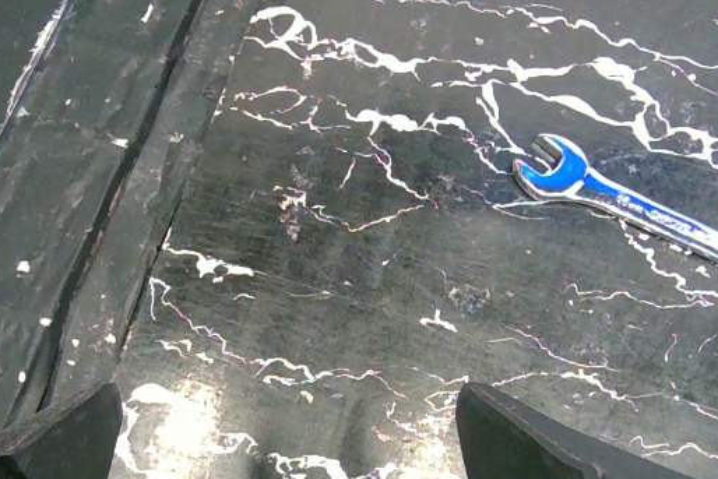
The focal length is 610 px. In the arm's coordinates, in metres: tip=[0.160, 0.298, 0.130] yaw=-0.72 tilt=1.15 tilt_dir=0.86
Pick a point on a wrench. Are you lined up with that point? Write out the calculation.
Wrench: pixel (570, 182)
Where the gripper would land, going straight down: (289, 435)
Gap right in the picture ≈ 0.133 m
Gap up in the picture ≈ 0.117 m
Picture right, in the arm's axes = (cos(yaw), sin(yaw)) = (cos(-0.72), sin(-0.72)) = (0.752, -0.659)
Picture up, in the arm's axes = (-sin(yaw), cos(yaw)) = (0.659, 0.752)
Move = gap right · picture right + gap up · picture up = 0.133 · (0.752, -0.659) + 0.117 · (0.659, 0.752) = (0.177, 0.000) m
New position = tip + move = (0.160, 0.298) + (0.177, 0.000) = (0.337, 0.298) m
Length of the move = √(0.177² + 0.000²) = 0.177 m
Lined up (within 0.02 m)? 0.177 ≥ 0.02, so no
